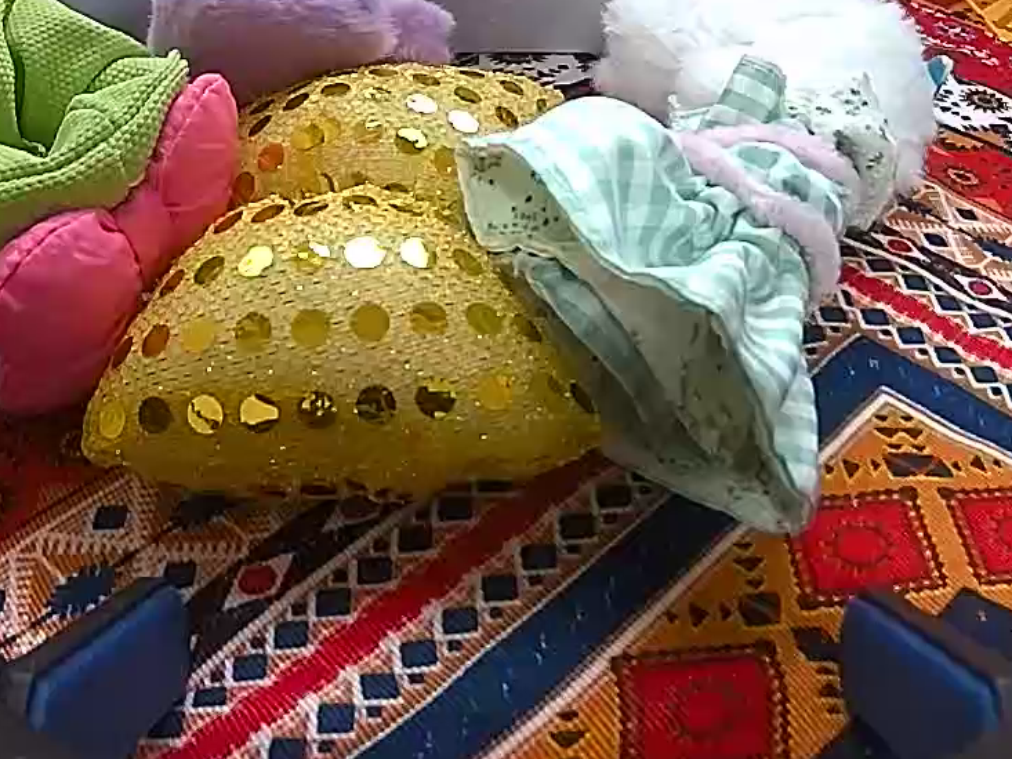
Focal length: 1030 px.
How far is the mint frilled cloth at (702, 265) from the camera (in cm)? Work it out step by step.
Physical size ~ 6.3 cm
Opposite edges: (600, 97), (816, 451)
Apparent size = sqrt((816 - 600)**2 + (451 - 97)**2) = 415 px
Distance = focal length * physical size / apparent size = 1030 * 6.3 / 415 = 15.6 cm
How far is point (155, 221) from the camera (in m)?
0.167
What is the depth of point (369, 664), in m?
0.148
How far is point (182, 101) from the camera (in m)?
0.172
